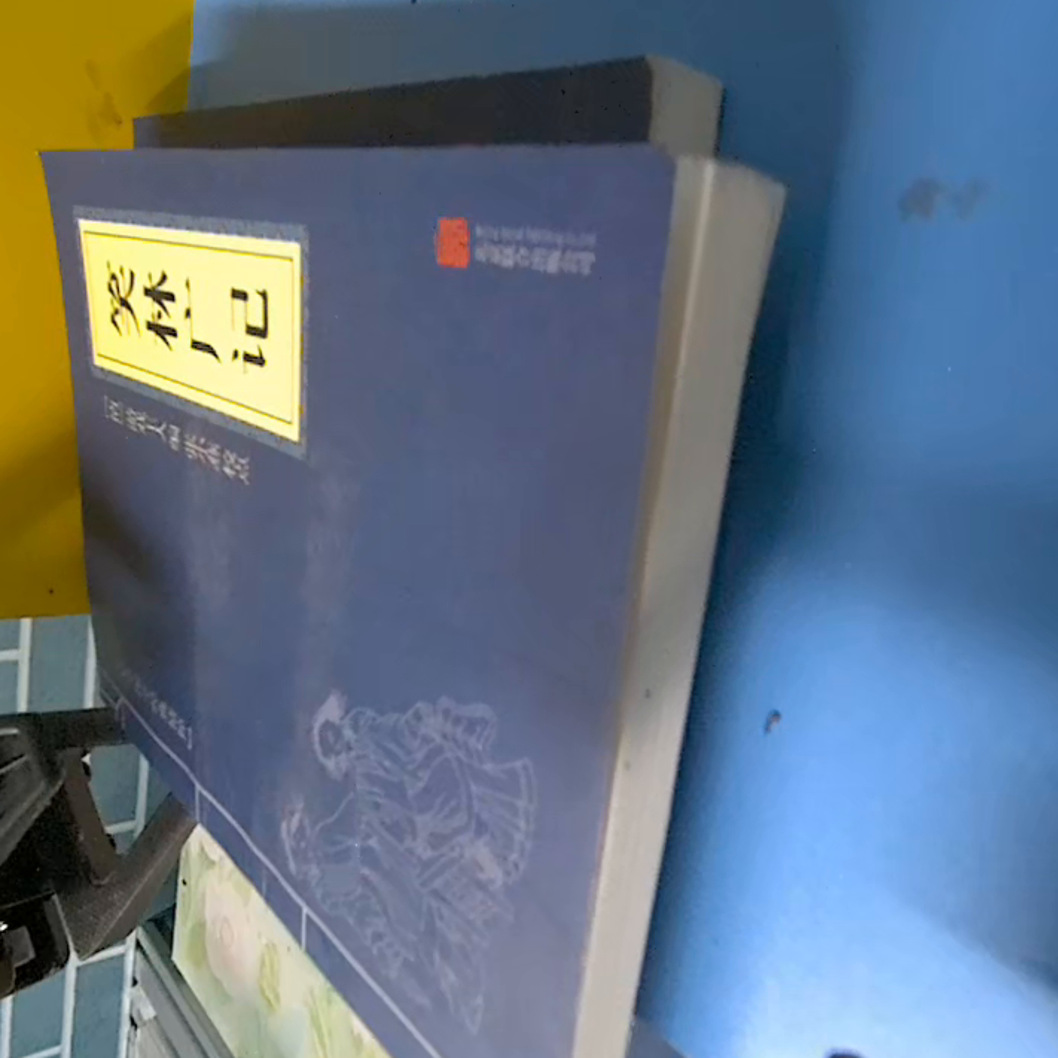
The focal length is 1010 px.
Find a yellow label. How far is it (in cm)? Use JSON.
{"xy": [191, 295], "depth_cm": 18.3}
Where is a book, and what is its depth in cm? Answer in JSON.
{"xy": [409, 357], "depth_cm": 13.1}
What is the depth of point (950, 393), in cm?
10.8
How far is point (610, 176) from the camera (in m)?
0.100
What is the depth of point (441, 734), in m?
0.137
